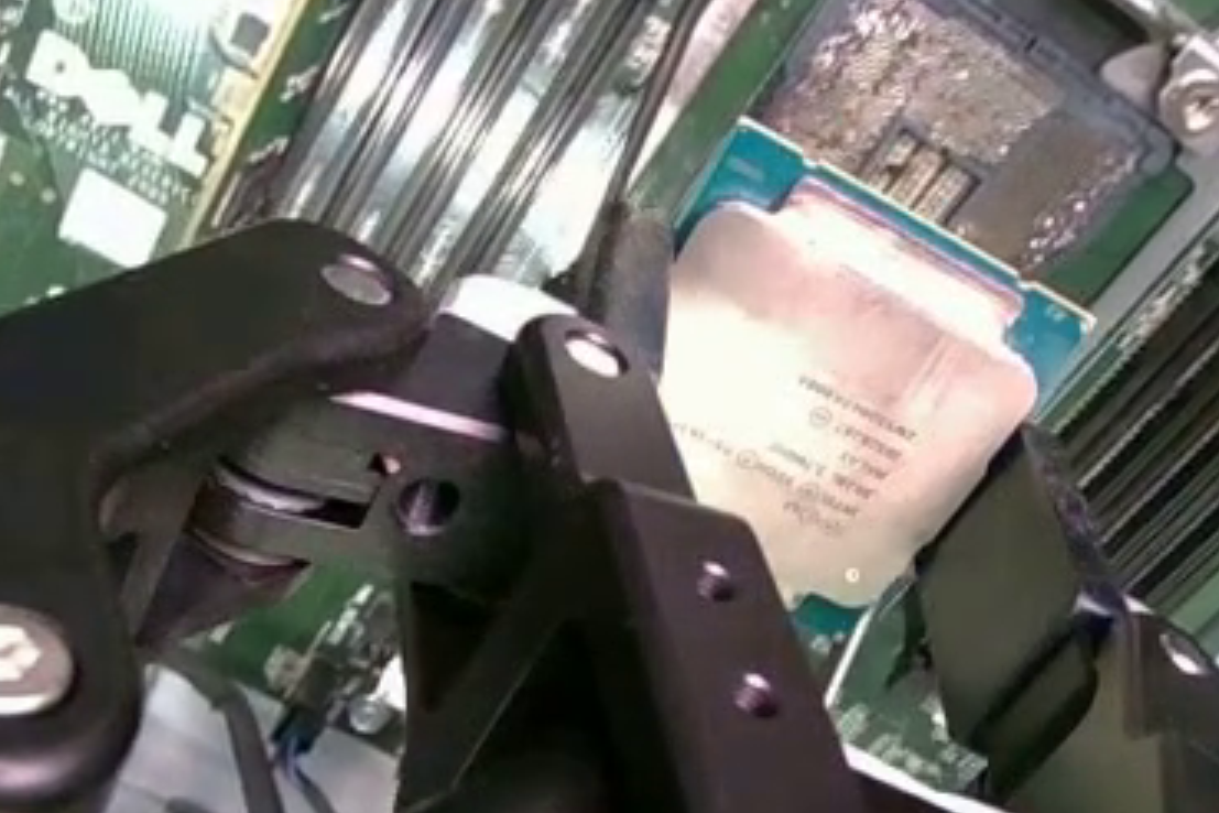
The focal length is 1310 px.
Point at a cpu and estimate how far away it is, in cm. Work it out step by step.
Position in the image: (830, 418)
Opposite edges: (672, 263), (968, 485)
Apparent size = sqrt((968 - 672)^2 + (485 - 263)^2) = 370 px
Real size: about 4.4 cm
Distance = focal length * real size / apparent size = 1310 * 4.4 / 370 = 15.6 cm
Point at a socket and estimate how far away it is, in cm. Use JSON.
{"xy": [959, 90], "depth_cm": 18.0}
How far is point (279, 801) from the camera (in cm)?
21.9
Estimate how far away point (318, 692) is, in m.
0.245
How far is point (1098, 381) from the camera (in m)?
0.204
